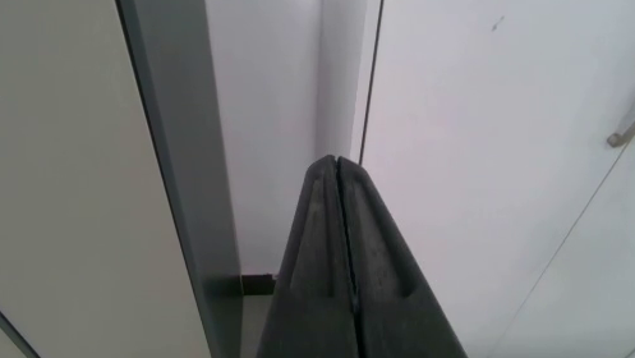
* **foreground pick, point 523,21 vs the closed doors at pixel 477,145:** point 523,21
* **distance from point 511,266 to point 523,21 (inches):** 10
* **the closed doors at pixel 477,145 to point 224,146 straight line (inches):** 15
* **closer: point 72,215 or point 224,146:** point 72,215
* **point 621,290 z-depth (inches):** 19
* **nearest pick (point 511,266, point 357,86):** point 357,86
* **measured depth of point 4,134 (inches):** 12
